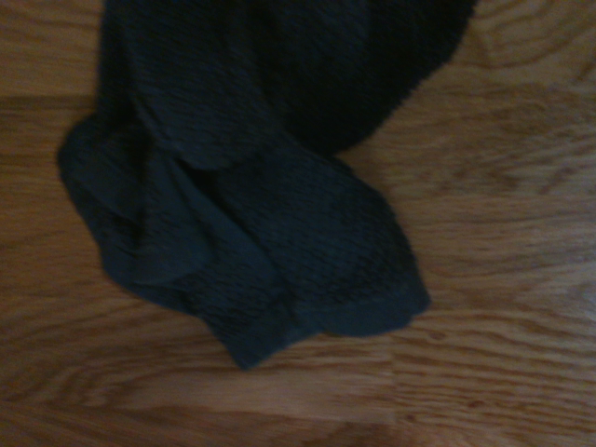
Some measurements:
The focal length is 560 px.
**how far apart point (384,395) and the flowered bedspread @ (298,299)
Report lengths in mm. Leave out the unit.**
No flowered bedspread visible.

**Give me the depth of the crumpled dark rag @ (252,186). Report lengths in mm. Leave out the unit.**
272

**What's the range from the camera to point (500,74) in mm? Leave out the unit.**
264

**So how far away from us is point (331,375) in this picture in mm? Leave out the unit.**
292

